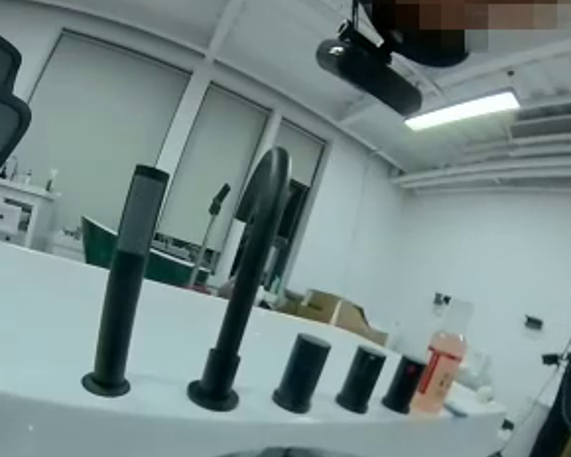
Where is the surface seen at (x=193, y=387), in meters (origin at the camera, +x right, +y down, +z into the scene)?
(-0.092, 0.155, 0.257)

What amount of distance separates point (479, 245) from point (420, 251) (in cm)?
80.4

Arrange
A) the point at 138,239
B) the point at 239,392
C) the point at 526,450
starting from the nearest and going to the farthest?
the point at 138,239 < the point at 239,392 < the point at 526,450

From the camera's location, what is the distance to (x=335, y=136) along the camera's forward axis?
3820mm

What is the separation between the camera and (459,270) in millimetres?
3135

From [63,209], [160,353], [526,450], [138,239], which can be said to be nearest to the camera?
[138,239]

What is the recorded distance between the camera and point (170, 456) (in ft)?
0.654

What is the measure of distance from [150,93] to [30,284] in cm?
315.5

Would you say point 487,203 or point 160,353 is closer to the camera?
point 160,353

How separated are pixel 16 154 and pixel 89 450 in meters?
3.483

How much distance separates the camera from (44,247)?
7.967ft

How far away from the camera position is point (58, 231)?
2.575 metres

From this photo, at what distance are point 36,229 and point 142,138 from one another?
1386mm

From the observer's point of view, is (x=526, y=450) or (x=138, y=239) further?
(x=526, y=450)

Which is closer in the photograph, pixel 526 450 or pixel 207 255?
pixel 526 450

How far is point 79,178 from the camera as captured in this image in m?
2.690

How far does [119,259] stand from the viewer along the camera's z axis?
0.698ft

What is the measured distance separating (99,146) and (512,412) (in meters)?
4.772

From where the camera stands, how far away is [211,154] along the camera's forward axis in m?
3.284

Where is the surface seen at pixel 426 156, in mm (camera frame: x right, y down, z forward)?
(1846, -1005, 3817)

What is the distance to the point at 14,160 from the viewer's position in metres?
2.264

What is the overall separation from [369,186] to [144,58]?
3098 millimetres

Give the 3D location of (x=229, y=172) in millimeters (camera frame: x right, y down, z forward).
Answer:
(-625, -644, 3370)
